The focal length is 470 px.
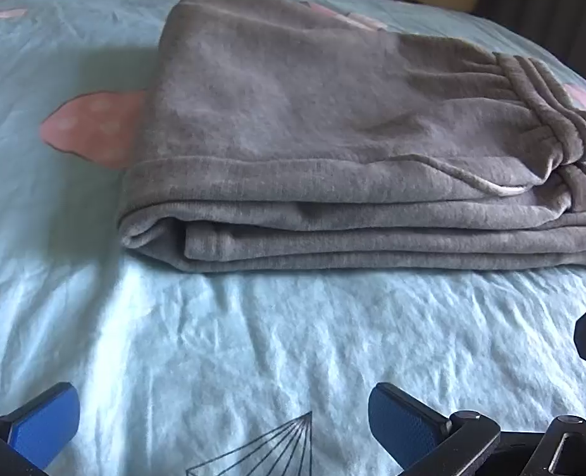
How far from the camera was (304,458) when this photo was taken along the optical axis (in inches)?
6.69

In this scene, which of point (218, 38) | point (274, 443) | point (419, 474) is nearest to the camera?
point (419, 474)

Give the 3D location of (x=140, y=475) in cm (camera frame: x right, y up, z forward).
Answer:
(-5.4, -8.6, 15.2)

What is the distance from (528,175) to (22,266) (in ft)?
0.93

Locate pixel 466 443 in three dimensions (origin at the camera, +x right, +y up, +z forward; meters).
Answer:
(0.036, -0.040, 0.084)

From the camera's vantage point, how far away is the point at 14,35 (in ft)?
1.37

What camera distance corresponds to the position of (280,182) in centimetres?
21.4

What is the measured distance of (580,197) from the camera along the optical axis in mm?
274

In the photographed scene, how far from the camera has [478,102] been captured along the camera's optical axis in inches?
11.41

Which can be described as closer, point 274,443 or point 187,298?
point 274,443

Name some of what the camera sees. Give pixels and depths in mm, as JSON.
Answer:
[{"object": "line-drawn diamond", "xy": [252, 464], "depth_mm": 164}]

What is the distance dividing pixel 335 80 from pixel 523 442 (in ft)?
0.93

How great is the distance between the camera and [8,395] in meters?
0.16

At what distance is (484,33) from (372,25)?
235 mm

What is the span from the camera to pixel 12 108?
30.9 cm

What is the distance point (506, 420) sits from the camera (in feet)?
0.65

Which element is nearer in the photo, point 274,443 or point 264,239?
point 274,443

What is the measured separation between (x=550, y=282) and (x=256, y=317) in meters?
0.19
